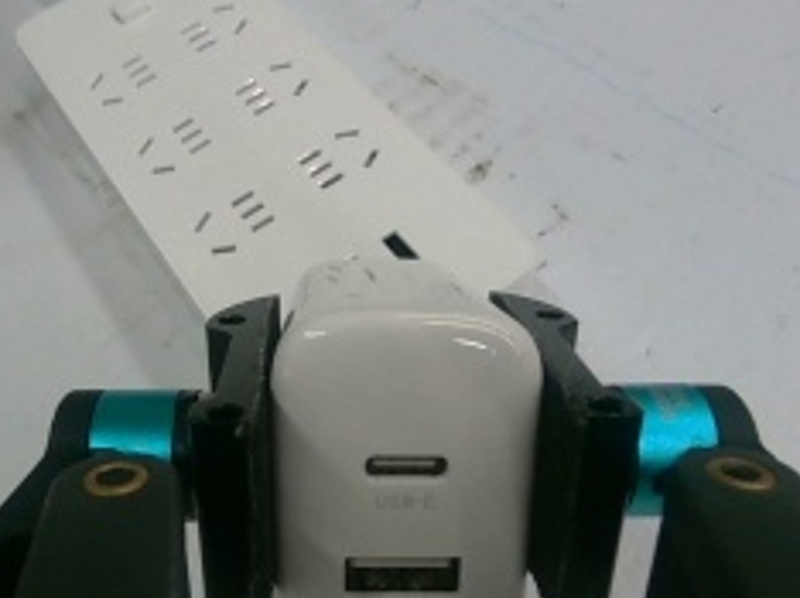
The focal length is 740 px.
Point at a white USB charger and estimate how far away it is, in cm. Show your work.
Location: (398, 504)
Endpoints: (278, 486), (528, 486)
Apparent size = 528 - 278 = 250 px
Real size ≈ 3.3 cm
Depth = focal length * real size / apparent size = 740 * 3.3 / 250 = 9.8 cm
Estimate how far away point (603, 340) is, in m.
0.220
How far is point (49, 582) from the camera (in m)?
0.062
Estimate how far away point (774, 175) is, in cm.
23.2
